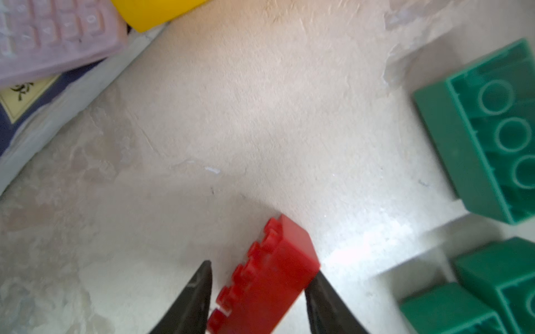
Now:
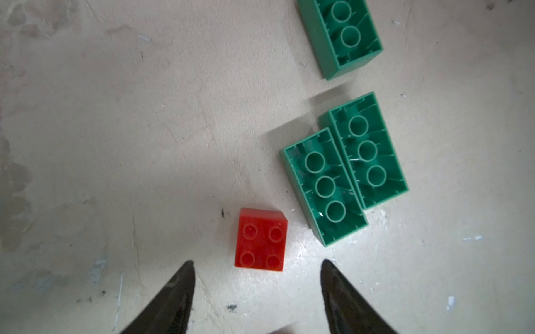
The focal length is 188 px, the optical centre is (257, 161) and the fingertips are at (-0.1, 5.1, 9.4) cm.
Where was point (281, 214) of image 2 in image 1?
out of view
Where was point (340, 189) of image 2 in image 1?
out of view
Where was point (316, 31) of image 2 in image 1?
[460, 156]
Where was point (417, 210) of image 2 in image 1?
out of view
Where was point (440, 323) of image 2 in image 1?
out of view
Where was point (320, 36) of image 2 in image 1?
[474, 171]
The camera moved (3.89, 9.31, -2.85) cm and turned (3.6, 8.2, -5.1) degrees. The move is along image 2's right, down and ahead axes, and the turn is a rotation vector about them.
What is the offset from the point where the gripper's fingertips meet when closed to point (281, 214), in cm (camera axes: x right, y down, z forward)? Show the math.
Same point in image 1: out of view, so can't triangulate
Estimated depth: about 13.2 cm
Right of the camera: about 1.7 cm
Down from the camera: about 3.5 cm
From the fingertips = (right, down, depth) - fingertips = (1.7, 3.5, 13.2) - (-0.1, 5.1, 9.4) = (1.8, -1.6, 3.8) cm
Between the fingers? no
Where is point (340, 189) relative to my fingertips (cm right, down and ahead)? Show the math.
Same point in image 1: out of view, so can't triangulate
Estimated depth: about 12.7 cm
Right of the camera = (x - centre x) * depth / focal length = (340 - 257) * 12.7 / 188 = 5.6 cm
Down from the camera = (y - centre y) * depth / focal length = (189 - 161) * 12.7 / 188 = 1.9 cm
From the fingertips = (right, down, depth) - fingertips = (5.6, 1.9, 12.7) - (-0.1, 5.1, 9.4) = (5.7, -3.2, 3.3) cm
Between the fingers? no
